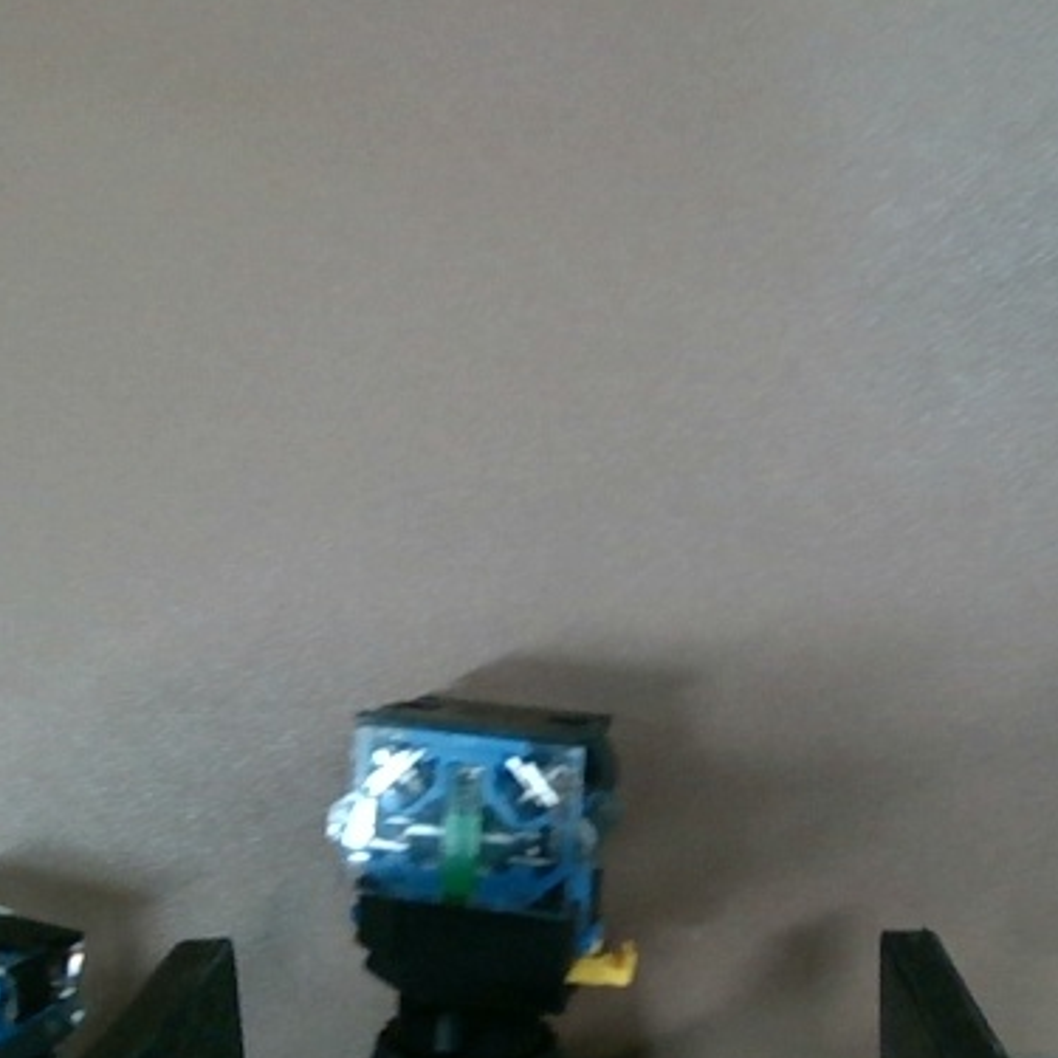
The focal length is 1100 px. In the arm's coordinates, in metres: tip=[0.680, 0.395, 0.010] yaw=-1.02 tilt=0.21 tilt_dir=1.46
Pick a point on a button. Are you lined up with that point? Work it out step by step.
Button: at (466, 907)
Going straight down, the gripper lands at: (561, 954)
Offset right in the picture ~ -0.009 m
Offset up in the picture ~ 0.012 m
Picture right, in the arm's axes = (cos(yaw), sin(yaw)) = (cos(-1.02), sin(-1.02)) = (0.523, -0.852)
Picture up, in the arm's axes = (-sin(yaw), cos(yaw)) = (0.852, 0.523)
Move = offset right * picture right + offset up * picture up = -0.009 * (0.523, -0.852) + 0.012 * (0.852, 0.523) = (0.006, 0.014) m
New position = tip + move = (0.680, 0.395) + (0.006, 0.014) = (0.686, 0.409) m
Length of the move = sqrt(0.006**2 + 0.014**2) = 0.015 m
Lined up (within 0.02 m)? 0.015 < 0.02, so yes
